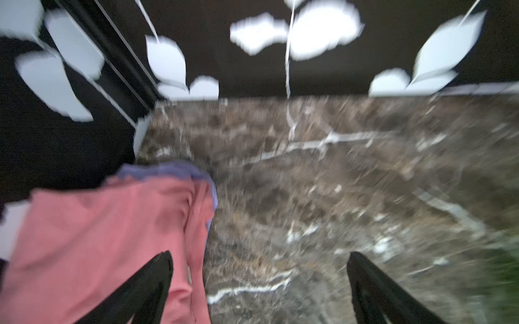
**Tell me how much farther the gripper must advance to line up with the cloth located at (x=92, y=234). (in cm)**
About 8.1 centimeters.

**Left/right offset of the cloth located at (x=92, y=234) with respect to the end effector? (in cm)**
Left 17.9 centimeters.

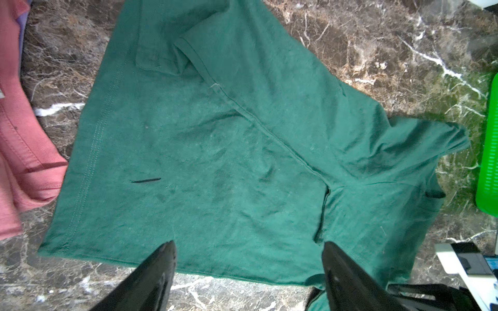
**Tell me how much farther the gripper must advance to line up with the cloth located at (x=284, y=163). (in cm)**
About 16.6 centimeters.

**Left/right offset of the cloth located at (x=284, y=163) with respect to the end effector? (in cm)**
Right 6.0 centimeters.

